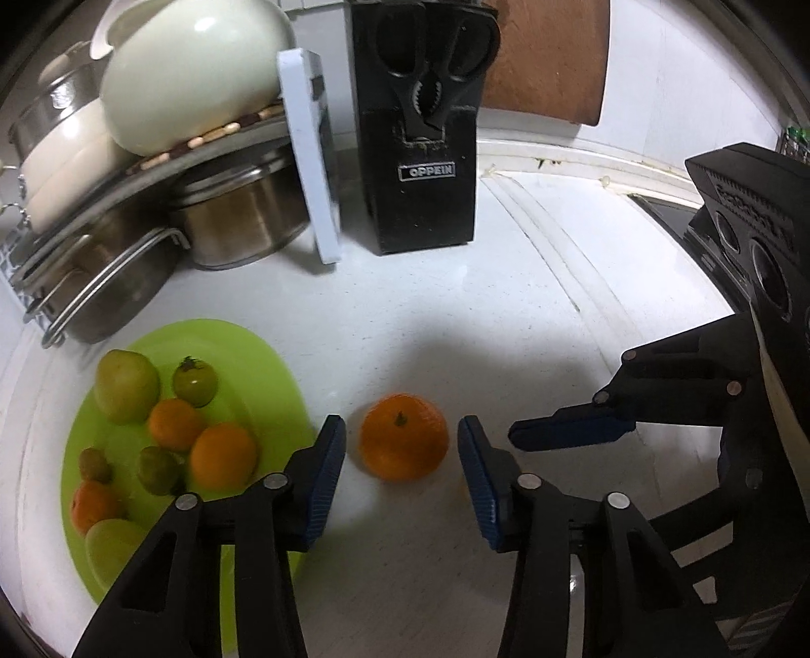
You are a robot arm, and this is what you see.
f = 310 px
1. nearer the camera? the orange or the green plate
The orange
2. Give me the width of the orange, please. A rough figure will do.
0.04 m
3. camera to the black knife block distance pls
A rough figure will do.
0.19 m
